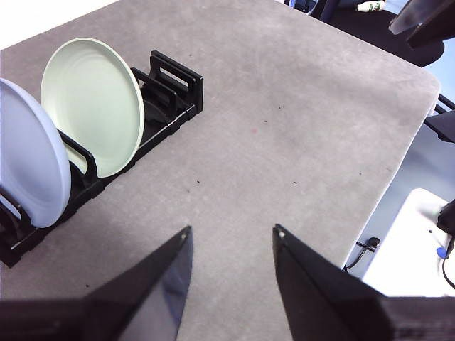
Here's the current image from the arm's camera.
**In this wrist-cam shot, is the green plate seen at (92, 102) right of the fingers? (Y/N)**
N.

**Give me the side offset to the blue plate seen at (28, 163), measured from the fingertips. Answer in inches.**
About 10.8 in to the left.

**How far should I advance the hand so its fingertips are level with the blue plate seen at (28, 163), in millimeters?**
296 mm or so.

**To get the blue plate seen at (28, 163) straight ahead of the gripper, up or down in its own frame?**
You'd move down.

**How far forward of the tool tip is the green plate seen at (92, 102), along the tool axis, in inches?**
Looks like 14.9 in.

